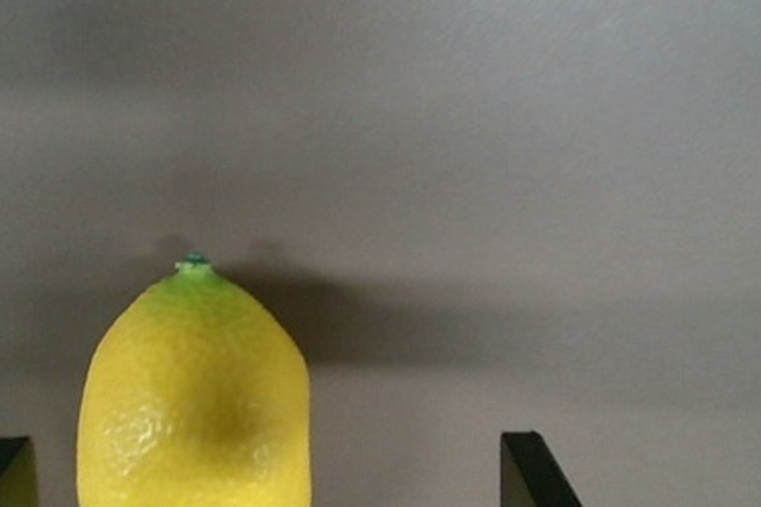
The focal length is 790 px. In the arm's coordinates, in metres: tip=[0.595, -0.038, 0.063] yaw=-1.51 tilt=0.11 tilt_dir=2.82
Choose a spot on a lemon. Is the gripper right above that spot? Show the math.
Lemon: pixel (192, 424)
Where the gripper would land: (280, 385)
Error right in the picture ≈ -0.018 m
Error up in the picture ≈ -0.002 m
Picture right, in the arm's axes = (cos(yaw), sin(yaw)) = (cos(-1.51), sin(-1.51)) = (0.061, -0.998)
Picture up, in the arm's axes = (-sin(yaw), cos(yaw)) = (0.998, 0.061)
Move = error right * picture right + error up * picture up = -0.018 * (0.061, -0.998) + (-0.002) * (0.998, 0.061) = (-0.003, 0.018) m
New position = tip + move = (0.595, -0.038) + (-0.003, 0.018) = (0.592, -0.020) m
Distance to move = sqrt((-0.003)^2 + 0.018^2) = 0.018 m
Lined up (within 0.02 m)? 0.018 < 0.02, so yes
